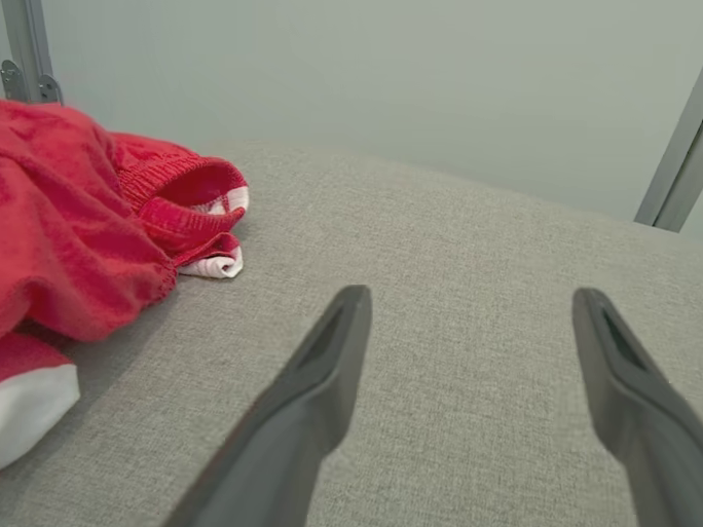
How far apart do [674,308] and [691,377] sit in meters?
0.07

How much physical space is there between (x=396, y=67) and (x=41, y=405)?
654mm

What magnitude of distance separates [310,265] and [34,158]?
0.14 m

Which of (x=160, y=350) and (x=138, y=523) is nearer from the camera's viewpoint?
(x=138, y=523)

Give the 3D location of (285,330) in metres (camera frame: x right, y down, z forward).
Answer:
(-0.033, 0.034, 0.269)

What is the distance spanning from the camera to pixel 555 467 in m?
0.21

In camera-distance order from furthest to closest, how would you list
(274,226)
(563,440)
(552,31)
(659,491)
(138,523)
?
(552,31), (274,226), (563,440), (138,523), (659,491)

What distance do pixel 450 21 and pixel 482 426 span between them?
0.62 meters

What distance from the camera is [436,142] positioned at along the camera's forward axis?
76.8 centimetres

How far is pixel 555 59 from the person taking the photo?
654mm

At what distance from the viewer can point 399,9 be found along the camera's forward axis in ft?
2.28

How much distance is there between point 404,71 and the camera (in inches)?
28.88

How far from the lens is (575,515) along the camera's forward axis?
0.623 feet

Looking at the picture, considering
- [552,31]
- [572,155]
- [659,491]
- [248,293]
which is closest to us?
[659,491]

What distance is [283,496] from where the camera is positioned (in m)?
0.07

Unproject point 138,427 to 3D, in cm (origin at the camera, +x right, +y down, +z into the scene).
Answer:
(-8.6, 6.7, 22.2)

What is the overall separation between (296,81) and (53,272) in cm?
66.2

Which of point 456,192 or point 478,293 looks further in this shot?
point 456,192

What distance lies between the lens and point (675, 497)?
0.06 m

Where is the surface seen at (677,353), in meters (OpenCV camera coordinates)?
(0.193, 0.054, 0.266)

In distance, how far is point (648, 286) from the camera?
12.78 inches

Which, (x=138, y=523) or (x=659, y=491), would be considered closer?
(x=659, y=491)

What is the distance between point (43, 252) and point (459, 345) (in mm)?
183
